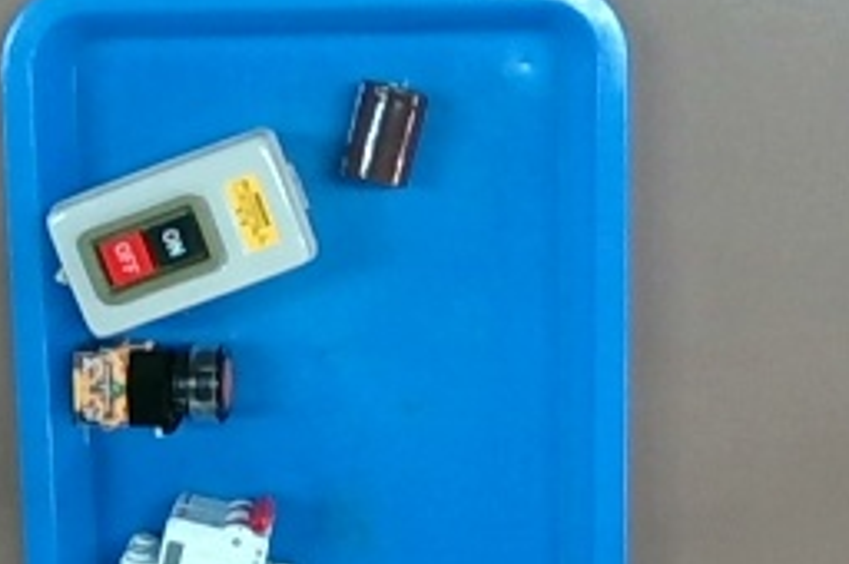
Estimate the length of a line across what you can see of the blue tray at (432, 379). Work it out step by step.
True size ≈ 26.0 cm
Edges: (17, 359), (624, 345)
Size in the image = √((624 - 17)² + (359 - 345)²) = 607 px
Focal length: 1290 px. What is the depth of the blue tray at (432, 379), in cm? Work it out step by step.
Distance = focal length · true size / size in the image = 1290 · 26.0 / 607 = 55.3 cm
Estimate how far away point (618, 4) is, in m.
0.563
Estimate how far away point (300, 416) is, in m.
0.585
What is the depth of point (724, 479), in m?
0.591
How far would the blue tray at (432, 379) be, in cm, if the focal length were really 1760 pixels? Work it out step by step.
Distance = focal length · true size / size in the image = 1760 · 26.0 / 607 = 75.4 cm
